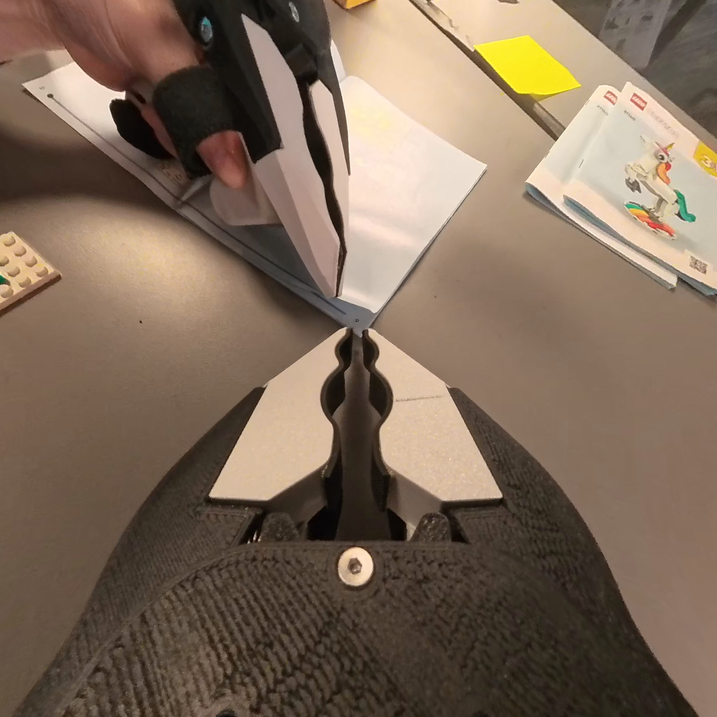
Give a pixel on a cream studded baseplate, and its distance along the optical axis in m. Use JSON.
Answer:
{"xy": [20, 267], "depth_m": 0.144}

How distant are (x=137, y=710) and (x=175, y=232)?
187mm

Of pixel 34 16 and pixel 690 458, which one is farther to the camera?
pixel 690 458

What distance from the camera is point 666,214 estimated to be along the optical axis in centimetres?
23.3

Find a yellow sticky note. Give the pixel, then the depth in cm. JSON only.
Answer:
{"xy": [527, 70], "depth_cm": 27.8}

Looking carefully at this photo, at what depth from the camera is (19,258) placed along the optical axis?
0.145m

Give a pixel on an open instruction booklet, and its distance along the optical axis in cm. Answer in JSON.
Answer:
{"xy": [407, 193], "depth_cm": 20.2}

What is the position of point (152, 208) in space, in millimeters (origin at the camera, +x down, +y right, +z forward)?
(-84, -116, 169)

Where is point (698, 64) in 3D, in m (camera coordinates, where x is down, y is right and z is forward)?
(-2.037, 2.356, 2.084)

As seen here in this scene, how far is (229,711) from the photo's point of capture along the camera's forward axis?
37mm

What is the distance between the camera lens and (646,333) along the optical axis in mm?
196

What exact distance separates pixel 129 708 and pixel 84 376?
0.141m

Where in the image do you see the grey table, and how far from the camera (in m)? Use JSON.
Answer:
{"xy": [561, 407], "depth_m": 0.169}

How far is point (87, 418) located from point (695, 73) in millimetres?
3618

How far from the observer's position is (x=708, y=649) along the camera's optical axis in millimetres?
139

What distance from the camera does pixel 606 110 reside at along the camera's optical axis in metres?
0.262

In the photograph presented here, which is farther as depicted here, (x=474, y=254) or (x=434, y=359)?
(x=474, y=254)

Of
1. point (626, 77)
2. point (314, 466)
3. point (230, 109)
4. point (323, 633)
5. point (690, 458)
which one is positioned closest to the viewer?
point (323, 633)

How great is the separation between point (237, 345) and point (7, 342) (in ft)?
0.322

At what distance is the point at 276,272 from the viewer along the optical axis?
6.59 inches

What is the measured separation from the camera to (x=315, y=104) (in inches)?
5.45
